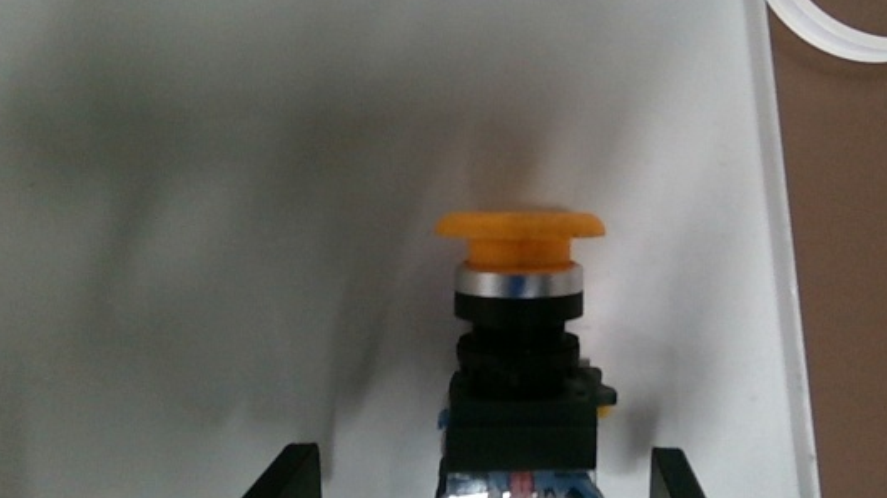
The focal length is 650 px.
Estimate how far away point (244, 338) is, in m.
0.155
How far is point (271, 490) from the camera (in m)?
0.130
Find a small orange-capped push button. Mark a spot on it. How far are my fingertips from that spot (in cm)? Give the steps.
Where the fingertips would meet: at (491, 470), depth ≈ 16.4 cm
Small orange-capped push button: at (508, 241), depth ≈ 13.4 cm
Ahead = object depth − fingertip depth = 13.4 − 16.4 = -3.0 cm
Right of the fingertips ≈ 0.6 cm
Down from the fingertips ≈ -5.8 cm
Straight-line distance = √(ahead² + right² + down²) = √((-3.0)² + 0.6² + (-5.8)²) = 6.6 cm
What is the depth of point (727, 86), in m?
0.167
